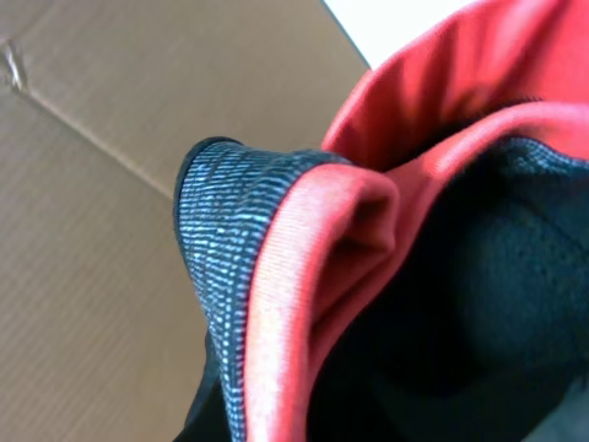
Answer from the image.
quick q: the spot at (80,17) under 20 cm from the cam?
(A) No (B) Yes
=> (A)
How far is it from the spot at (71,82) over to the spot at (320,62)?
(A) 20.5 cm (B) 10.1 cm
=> (A)
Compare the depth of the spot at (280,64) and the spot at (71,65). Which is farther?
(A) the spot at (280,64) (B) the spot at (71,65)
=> (A)
